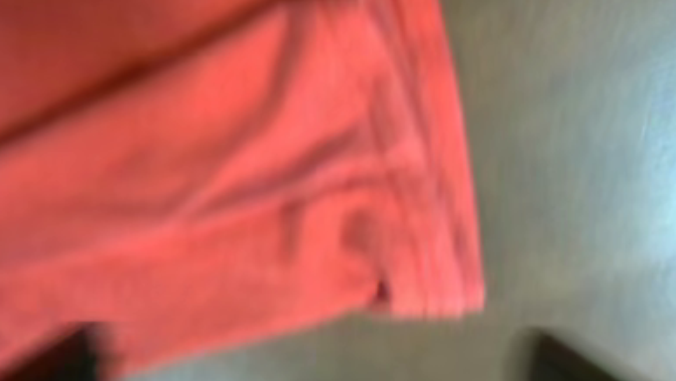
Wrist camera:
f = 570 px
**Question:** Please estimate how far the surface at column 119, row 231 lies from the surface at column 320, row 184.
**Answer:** about 9.3 cm

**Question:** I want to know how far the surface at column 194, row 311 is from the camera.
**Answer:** about 26.4 cm

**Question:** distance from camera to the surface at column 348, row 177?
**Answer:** about 23.4 cm

